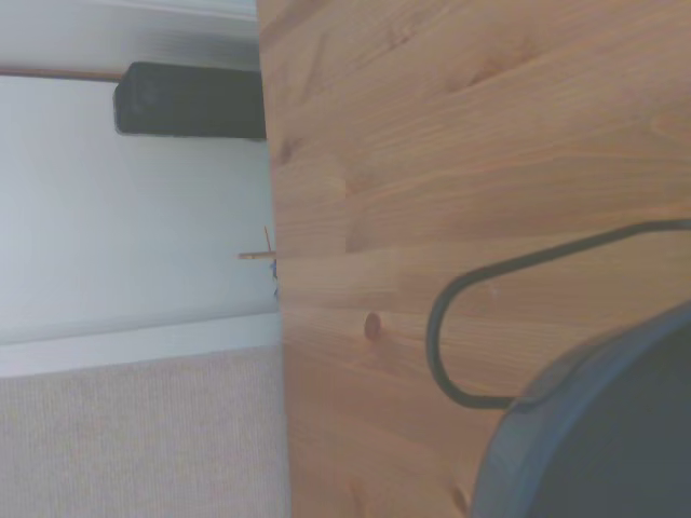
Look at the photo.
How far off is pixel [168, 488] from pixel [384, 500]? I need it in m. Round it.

Approximately 0.25 m.

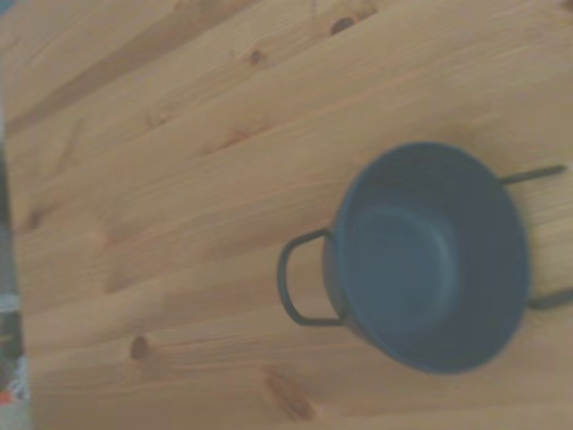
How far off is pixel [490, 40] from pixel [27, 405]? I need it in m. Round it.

Approximately 0.60 m.

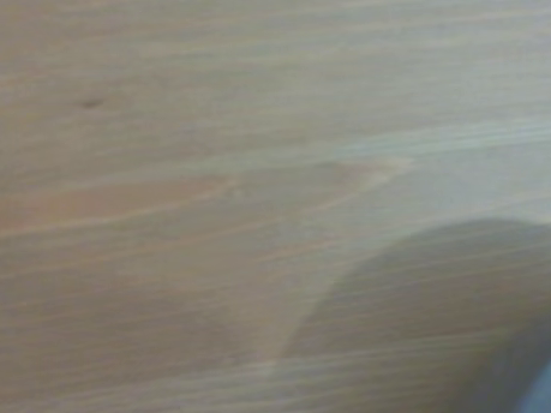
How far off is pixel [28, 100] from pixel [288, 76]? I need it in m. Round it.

Approximately 0.06 m.

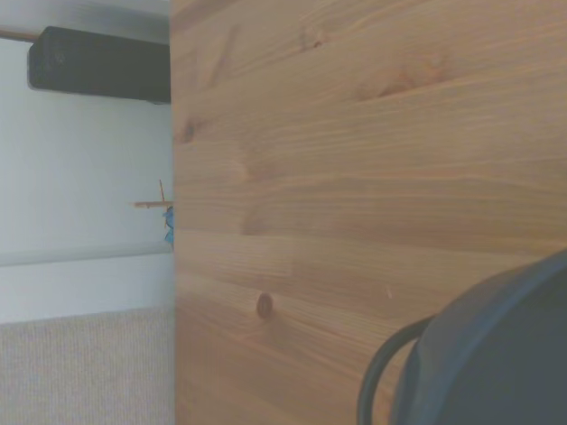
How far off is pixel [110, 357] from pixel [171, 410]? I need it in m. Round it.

Approximately 0.10 m.

